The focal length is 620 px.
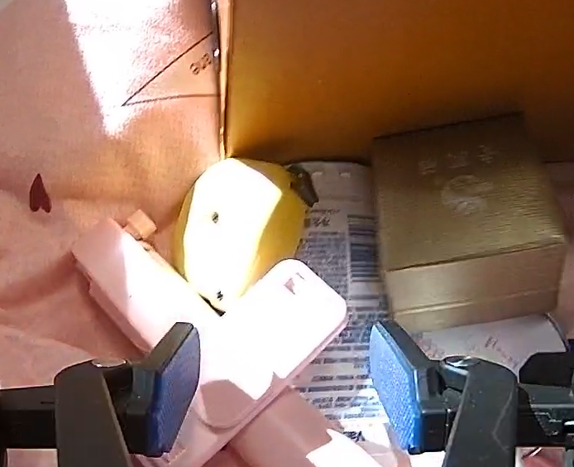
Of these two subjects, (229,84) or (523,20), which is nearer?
(523,20)

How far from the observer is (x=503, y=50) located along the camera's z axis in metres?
0.17

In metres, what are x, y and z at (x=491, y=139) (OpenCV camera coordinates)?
(0.073, -0.033, 0.211)

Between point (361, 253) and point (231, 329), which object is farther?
point (361, 253)

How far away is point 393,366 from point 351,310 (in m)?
0.09

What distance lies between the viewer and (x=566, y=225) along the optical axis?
238 mm

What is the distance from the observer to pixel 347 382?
210mm

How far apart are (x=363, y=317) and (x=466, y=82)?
3.45 inches

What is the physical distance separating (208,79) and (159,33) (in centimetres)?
2.9

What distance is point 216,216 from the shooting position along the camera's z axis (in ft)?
0.72

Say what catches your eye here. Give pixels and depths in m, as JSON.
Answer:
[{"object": "pink stick", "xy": [130, 283], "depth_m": 0.188}, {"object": "tall orange box", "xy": [452, 51], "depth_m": 0.172}, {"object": "flat pink case", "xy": [279, 333], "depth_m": 0.183}, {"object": "gold box", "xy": [469, 233], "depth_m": 0.195}, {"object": "printed leaflet", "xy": [341, 250], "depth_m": 0.221}]

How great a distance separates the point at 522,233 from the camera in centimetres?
19.3

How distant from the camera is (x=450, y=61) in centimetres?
17.7

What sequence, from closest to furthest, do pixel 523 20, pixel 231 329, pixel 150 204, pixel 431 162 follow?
pixel 523 20, pixel 231 329, pixel 431 162, pixel 150 204

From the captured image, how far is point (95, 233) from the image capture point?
0.667 feet

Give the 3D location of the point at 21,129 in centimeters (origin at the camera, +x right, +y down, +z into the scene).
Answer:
(-10.1, -3.8, 21.8)

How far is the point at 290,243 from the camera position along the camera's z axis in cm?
21.3

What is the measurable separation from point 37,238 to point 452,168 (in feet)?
0.49
